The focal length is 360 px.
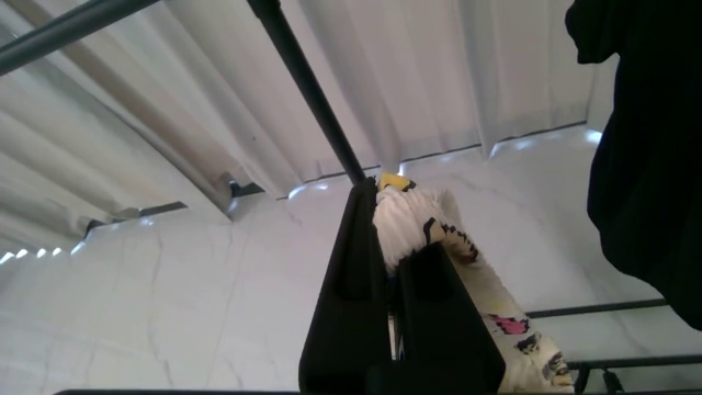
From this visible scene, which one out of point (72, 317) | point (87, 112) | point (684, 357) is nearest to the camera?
point (684, 357)

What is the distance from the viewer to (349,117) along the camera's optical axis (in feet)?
4.46

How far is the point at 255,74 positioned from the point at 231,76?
8.0 cm

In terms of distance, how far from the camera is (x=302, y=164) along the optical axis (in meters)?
1.62

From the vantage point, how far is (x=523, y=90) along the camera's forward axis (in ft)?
4.15

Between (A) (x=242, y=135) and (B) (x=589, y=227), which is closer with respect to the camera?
(B) (x=589, y=227)

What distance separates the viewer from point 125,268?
186.6 centimetres

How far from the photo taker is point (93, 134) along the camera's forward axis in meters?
1.37

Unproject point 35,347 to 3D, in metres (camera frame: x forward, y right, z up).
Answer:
(1.800, -1.584, -0.740)

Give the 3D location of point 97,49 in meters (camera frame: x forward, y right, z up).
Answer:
(1.173, -0.834, 0.507)

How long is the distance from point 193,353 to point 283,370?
432mm

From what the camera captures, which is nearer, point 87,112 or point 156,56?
point 156,56

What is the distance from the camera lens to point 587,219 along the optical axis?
3.769 ft

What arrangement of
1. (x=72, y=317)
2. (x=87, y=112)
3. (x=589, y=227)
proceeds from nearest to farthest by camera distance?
1. (x=589, y=227)
2. (x=87, y=112)
3. (x=72, y=317)

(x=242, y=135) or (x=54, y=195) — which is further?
(x=54, y=195)

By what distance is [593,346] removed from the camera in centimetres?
95.2

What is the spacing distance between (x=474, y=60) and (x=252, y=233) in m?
1.17

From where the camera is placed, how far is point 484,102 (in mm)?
1251

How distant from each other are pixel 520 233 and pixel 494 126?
16.59 inches

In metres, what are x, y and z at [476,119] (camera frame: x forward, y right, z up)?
(1.290, 0.470, 0.300)

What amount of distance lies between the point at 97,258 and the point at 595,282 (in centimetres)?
234.9

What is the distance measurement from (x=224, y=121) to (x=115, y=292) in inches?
44.61

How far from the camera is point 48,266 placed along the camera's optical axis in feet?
7.01
